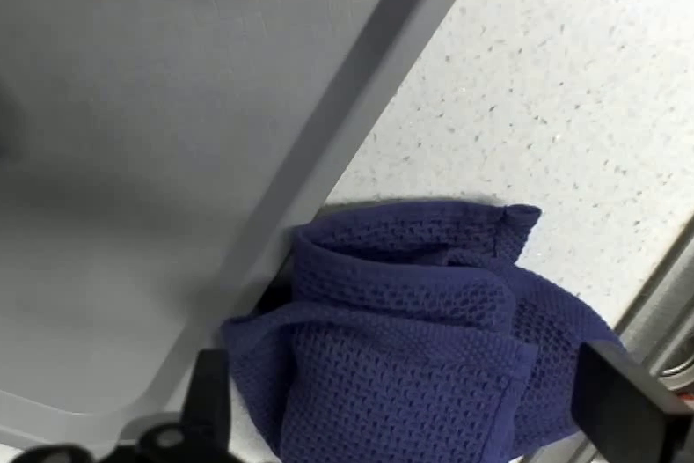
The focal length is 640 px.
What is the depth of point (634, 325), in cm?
34.2
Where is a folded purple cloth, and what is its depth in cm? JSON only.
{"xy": [408, 375], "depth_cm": 26.9}
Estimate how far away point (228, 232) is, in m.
0.290
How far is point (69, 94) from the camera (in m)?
0.252
